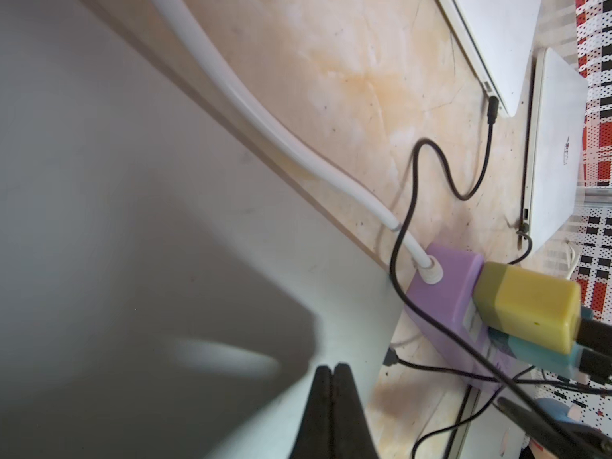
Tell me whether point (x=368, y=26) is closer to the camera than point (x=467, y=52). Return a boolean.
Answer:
true
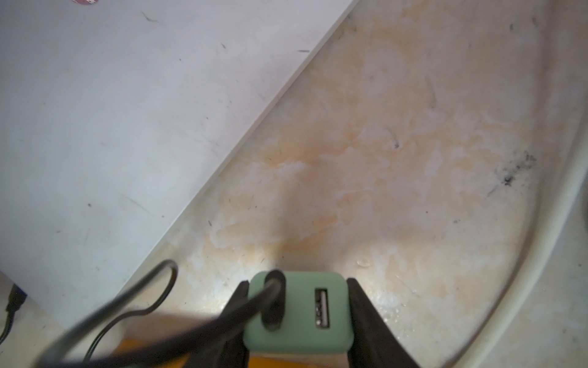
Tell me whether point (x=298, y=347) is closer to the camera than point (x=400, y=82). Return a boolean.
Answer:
true
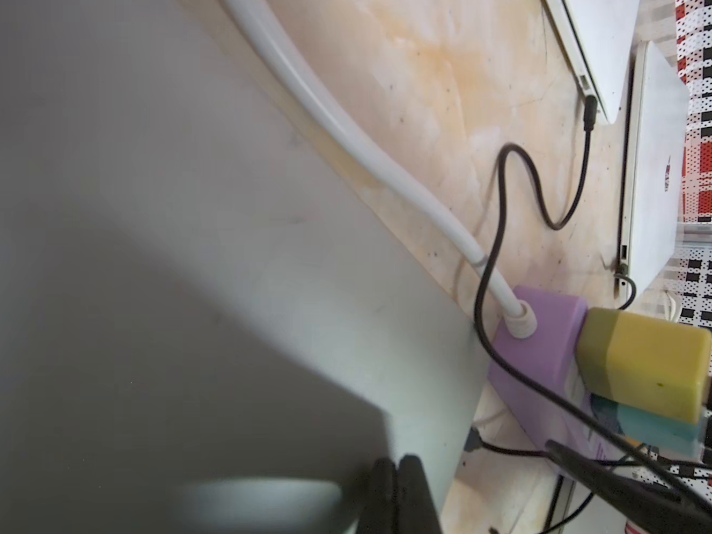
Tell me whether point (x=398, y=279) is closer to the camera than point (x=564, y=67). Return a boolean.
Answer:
true
